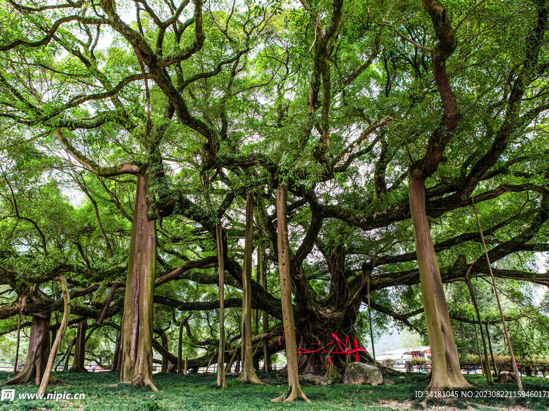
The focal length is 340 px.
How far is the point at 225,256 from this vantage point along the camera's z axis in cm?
804

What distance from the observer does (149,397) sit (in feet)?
16.7

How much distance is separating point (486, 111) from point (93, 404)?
6.90 m

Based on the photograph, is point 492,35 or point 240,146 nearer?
point 492,35

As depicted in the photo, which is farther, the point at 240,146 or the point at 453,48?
the point at 240,146

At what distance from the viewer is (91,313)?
9.61 meters

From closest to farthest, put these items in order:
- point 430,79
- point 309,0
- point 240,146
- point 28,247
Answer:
point 309,0, point 430,79, point 240,146, point 28,247

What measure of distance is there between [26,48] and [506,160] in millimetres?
9011

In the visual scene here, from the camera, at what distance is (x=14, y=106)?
5.70 m

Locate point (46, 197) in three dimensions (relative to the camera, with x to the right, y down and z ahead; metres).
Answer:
(-5.78, -0.20, 8.41)

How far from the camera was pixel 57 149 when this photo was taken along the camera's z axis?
749 cm

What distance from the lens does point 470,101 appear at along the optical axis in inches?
207

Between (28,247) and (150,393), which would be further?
(28,247)

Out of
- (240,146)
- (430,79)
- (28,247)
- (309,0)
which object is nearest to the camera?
(309,0)

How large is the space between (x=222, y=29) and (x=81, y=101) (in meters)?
3.00

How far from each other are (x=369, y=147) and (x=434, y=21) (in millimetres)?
3589

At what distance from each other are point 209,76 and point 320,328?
703cm

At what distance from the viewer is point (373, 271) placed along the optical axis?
9990 mm

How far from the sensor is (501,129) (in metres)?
5.32

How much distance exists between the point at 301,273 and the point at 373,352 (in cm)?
258

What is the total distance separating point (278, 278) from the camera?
12077 millimetres

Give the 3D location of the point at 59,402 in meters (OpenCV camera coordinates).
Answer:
(-2.81, 2.57, 4.33)

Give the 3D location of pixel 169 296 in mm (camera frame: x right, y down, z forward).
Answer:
(-3558, 3064, 11274)
